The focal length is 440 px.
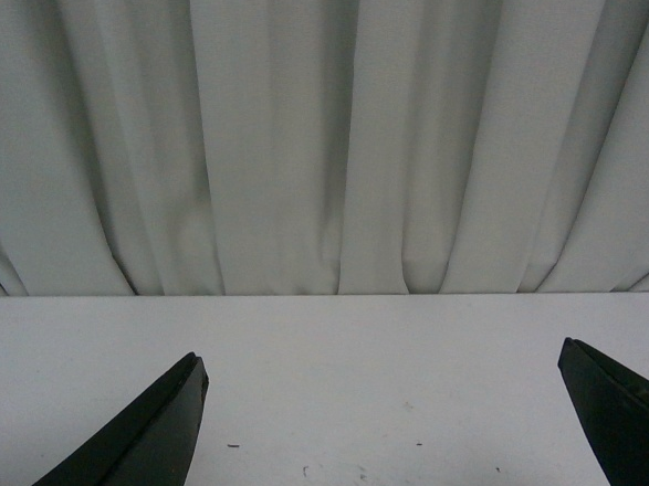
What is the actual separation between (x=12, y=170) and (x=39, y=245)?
0.102 m

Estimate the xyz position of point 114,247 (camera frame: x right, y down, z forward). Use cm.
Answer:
(-26.1, 0.6, 54.6)

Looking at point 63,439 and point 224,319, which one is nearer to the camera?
point 63,439

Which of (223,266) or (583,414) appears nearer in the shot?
(583,414)

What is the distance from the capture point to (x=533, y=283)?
57.1cm

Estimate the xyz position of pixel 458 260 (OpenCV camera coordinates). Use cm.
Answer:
(16.3, 2.1, 53.4)

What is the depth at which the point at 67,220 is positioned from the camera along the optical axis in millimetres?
500

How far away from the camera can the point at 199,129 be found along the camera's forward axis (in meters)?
0.448

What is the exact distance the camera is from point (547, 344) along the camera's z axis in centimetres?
49.2

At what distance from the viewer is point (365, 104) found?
41.1 cm

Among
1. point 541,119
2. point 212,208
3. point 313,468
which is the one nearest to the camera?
point 313,468

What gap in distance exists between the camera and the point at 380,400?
1.388 feet

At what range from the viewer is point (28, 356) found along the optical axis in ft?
1.587

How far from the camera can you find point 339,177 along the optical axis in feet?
1.576

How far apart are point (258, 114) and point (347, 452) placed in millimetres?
318

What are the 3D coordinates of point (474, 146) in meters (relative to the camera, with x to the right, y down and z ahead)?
(0.148, -0.095, 0.435)

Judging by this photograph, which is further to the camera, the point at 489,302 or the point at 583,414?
the point at 489,302

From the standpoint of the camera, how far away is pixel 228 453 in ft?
1.221

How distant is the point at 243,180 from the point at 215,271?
14.7cm

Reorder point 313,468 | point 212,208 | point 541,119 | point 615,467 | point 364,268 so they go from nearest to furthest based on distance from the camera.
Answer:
point 615,467
point 313,468
point 541,119
point 212,208
point 364,268

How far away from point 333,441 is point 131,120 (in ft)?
1.157

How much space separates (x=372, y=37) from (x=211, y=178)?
0.680 ft

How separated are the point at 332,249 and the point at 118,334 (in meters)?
0.272
